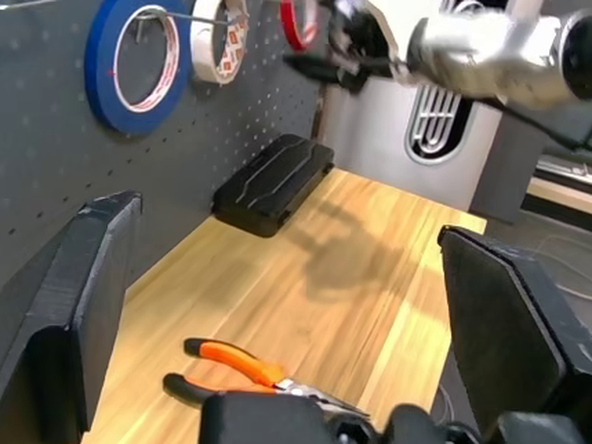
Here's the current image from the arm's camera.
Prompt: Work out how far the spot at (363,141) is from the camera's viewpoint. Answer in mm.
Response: 1153 mm

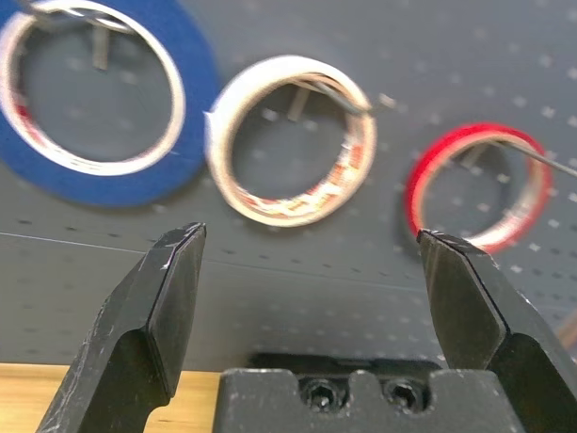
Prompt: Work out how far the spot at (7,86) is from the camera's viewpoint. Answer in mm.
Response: 173 mm

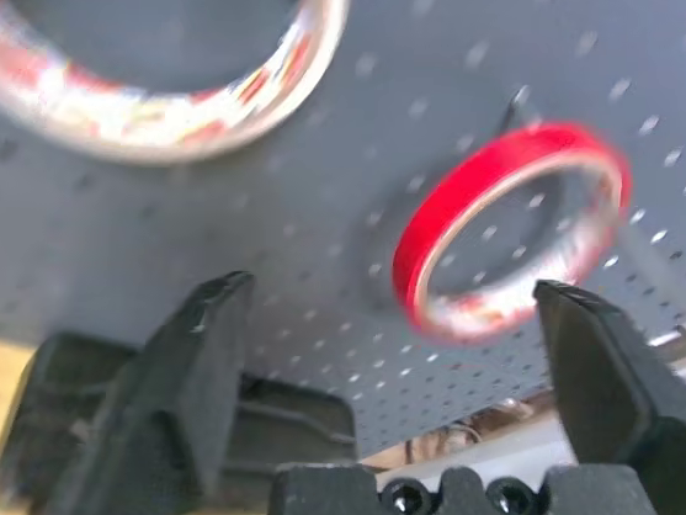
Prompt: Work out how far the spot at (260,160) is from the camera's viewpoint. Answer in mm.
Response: 184 mm

